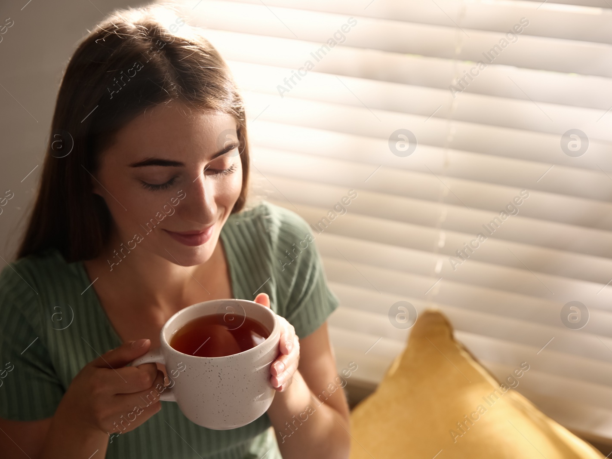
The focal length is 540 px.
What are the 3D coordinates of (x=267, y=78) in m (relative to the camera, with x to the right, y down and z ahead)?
(-0.08, -0.33, 1.19)

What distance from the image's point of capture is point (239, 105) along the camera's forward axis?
0.79m

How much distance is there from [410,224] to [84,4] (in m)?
0.77

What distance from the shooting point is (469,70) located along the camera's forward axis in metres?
1.07

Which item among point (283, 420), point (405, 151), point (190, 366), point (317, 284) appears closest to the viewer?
point (190, 366)

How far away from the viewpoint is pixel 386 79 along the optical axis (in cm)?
111

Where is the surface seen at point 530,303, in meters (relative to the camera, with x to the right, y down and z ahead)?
(0.49, 0.16, 1.19)

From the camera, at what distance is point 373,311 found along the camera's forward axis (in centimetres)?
132

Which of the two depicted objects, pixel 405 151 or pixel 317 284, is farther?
pixel 405 151

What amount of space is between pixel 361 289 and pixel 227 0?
0.71 meters

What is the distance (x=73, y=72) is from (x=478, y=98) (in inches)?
29.5

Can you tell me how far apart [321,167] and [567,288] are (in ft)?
1.94

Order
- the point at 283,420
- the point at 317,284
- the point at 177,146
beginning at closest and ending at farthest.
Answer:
1. the point at 177,146
2. the point at 283,420
3. the point at 317,284

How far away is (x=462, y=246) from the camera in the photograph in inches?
47.0

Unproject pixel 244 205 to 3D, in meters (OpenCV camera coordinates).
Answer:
(-0.11, -0.04, 0.96)

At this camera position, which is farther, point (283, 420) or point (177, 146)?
point (283, 420)

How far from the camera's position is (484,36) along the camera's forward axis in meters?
1.04

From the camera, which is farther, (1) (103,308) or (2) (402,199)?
(2) (402,199)

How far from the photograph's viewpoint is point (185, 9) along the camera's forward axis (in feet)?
3.57

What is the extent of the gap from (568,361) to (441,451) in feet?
1.31

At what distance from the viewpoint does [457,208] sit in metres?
1.17

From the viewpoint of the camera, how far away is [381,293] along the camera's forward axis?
50.9 inches

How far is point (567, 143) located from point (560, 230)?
0.60ft
